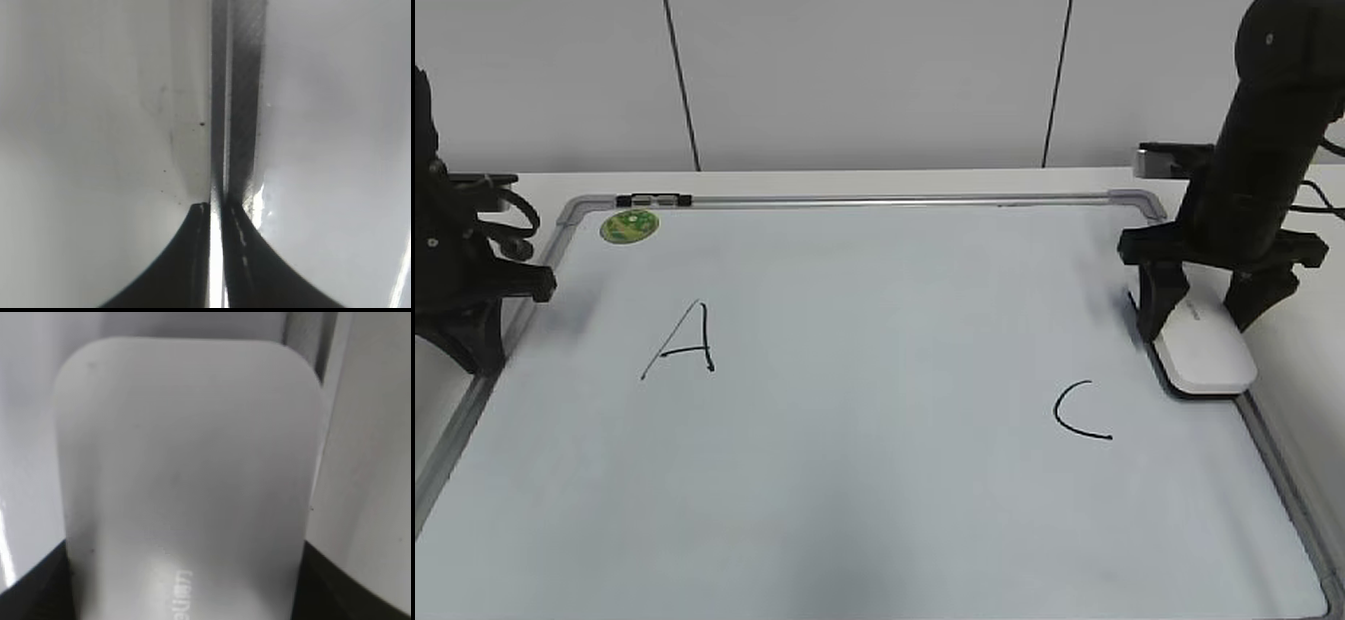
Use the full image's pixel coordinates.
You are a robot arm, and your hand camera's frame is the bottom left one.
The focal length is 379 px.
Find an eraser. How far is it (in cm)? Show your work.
Position in the image: (183, 461)
Opposite edges: (64, 507), (307, 507)
Apparent size = 307 - 64 = 243 px
Actual size ≈ 6.1 cm
Depth = focal length × actual size / apparent size = 379 × 6.1 / 243 = 9.5 cm
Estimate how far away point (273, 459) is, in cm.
9.1
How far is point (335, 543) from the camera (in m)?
0.153
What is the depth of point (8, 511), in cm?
14.6
